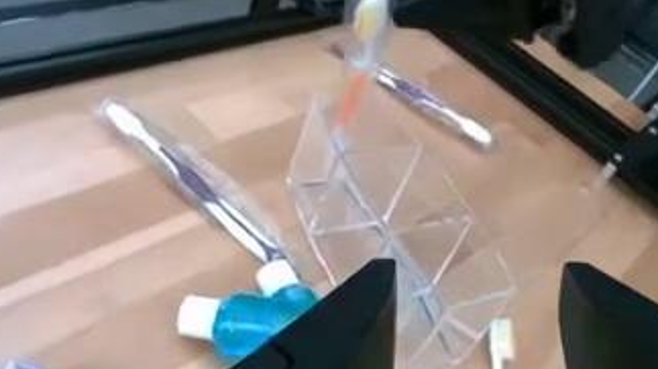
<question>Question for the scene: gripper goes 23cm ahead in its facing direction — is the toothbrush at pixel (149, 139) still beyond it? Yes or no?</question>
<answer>Yes.</answer>
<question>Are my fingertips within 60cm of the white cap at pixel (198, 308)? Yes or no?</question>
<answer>Yes.</answer>
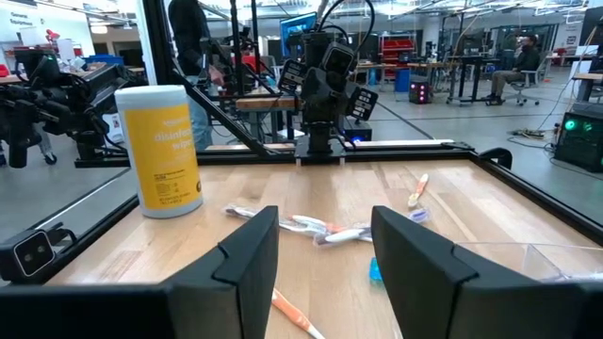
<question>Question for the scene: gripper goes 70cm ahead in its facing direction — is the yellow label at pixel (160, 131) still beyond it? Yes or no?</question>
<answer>No.</answer>
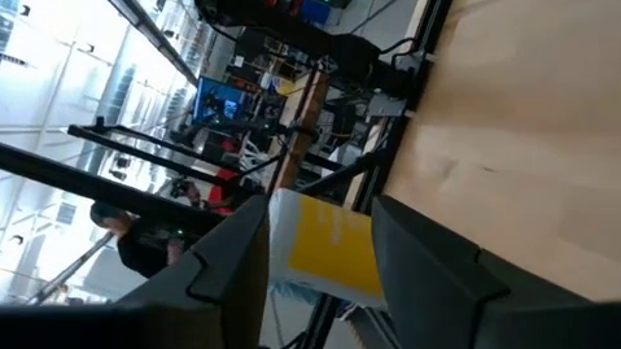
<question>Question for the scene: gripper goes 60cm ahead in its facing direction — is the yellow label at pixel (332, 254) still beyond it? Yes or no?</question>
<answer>No.</answer>
